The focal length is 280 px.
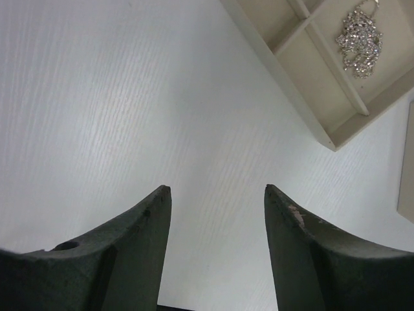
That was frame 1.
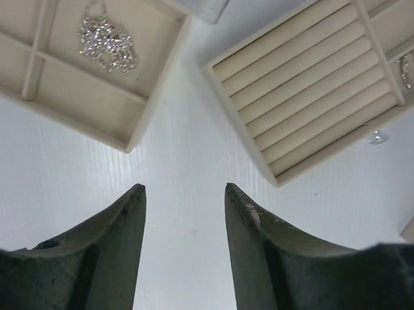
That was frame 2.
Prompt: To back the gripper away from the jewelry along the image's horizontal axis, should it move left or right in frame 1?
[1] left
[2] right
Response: [1]

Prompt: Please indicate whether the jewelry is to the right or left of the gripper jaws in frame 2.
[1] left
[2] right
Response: [1]

